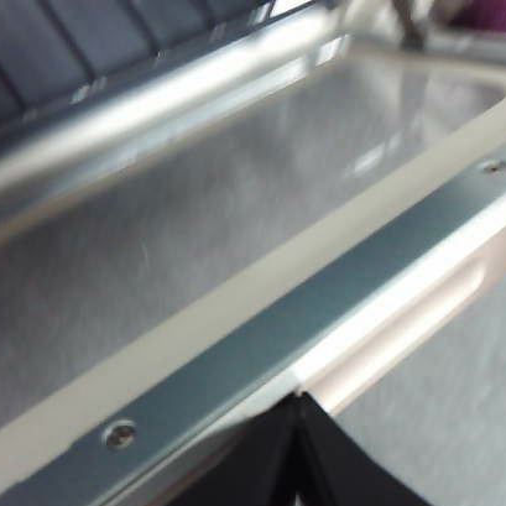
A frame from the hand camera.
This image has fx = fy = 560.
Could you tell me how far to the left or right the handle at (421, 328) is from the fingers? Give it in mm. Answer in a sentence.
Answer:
The left/right gap between the gripper fingers and the handle at (421, 328) measures 38 millimeters right.
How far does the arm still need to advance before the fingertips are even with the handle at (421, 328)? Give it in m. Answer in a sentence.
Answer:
The forward distance from the fingertips along the gripper's axis to the handle at (421, 328) is 0.055 meters.
